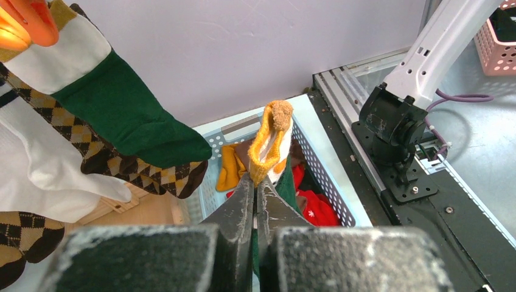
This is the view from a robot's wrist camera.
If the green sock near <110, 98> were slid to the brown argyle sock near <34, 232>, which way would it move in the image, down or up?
down
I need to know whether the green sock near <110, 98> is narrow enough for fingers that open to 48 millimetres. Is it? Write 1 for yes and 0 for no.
0
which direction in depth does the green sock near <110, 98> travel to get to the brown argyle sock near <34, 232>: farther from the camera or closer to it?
farther
